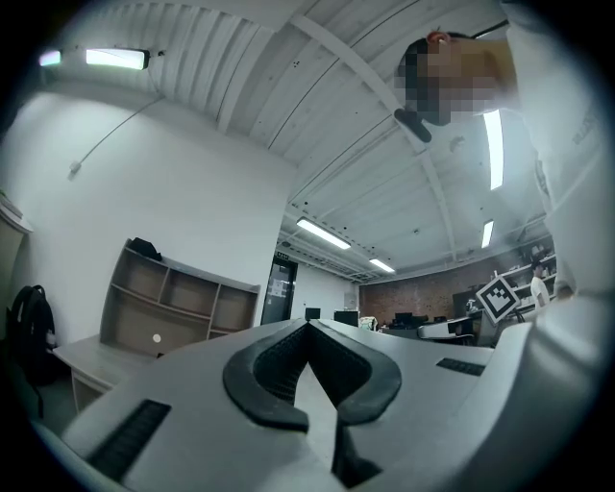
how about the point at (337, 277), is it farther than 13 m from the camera No.
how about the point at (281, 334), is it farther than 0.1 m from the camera No.
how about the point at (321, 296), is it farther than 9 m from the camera No.
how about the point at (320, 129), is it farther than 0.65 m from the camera Yes.
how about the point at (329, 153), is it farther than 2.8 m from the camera No.
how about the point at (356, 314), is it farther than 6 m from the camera No.
